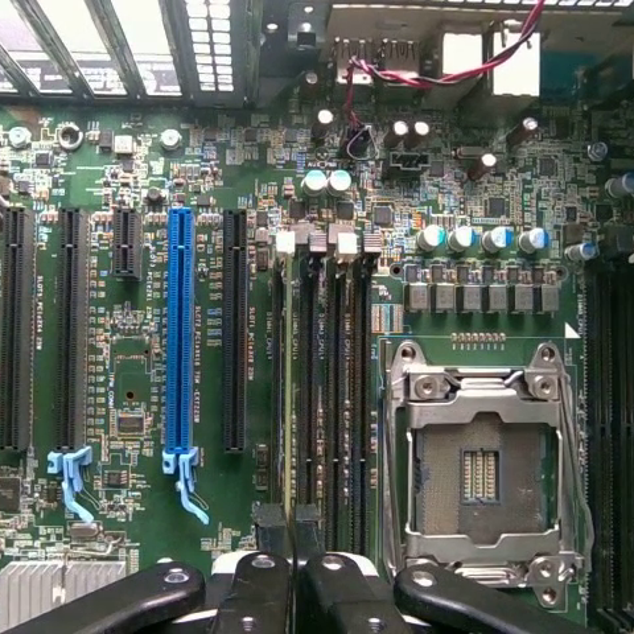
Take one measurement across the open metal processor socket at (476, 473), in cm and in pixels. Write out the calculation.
Physical size ~ 7.7 cm
Edge pixels: (384, 473), (578, 475)
Size in the image = sqrt((578 - 384)**2 + (475 - 473)**2) = 194 px
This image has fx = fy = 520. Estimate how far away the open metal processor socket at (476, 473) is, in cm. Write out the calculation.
Depth = focal length * physical size / size in the image = 520 * 7.7 / 194 = 20.6 cm
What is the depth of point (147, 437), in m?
0.200
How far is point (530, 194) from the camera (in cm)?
20.9
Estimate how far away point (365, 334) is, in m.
0.202
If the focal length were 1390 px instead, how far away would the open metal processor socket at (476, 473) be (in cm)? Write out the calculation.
Depth = focal length * physical size / size in the image = 1390 * 7.7 / 194 = 55.2 cm
